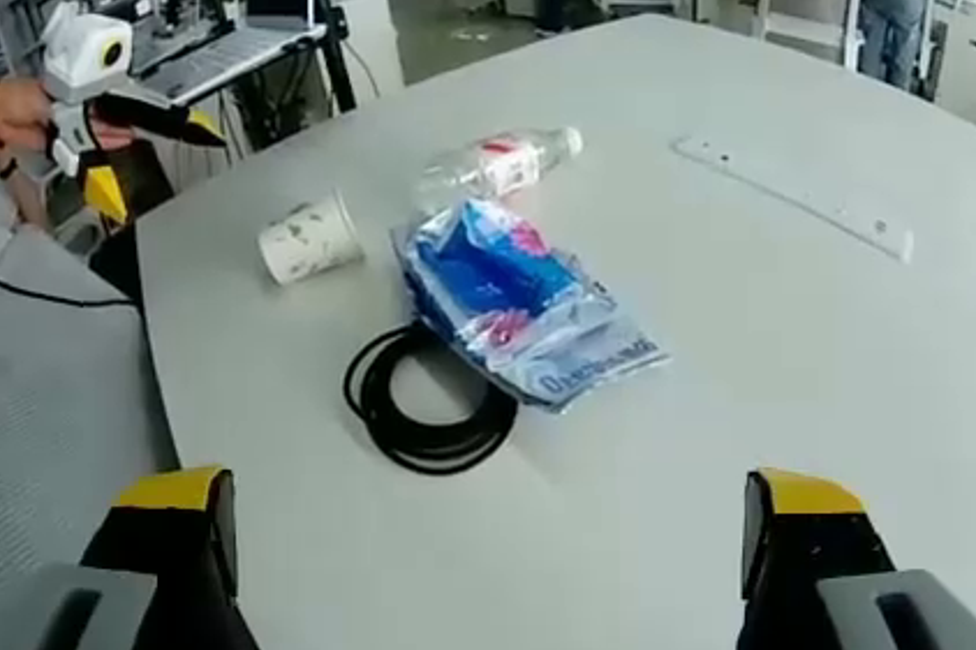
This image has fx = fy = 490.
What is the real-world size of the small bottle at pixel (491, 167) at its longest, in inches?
7.0 inches
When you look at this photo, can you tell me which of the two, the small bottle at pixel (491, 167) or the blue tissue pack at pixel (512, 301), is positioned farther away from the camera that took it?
the small bottle
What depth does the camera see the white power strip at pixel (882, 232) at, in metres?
0.363 metres
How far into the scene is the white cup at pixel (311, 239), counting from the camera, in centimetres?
38.7 centimetres
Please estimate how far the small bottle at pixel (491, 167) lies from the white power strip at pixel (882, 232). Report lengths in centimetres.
40.2 centimetres
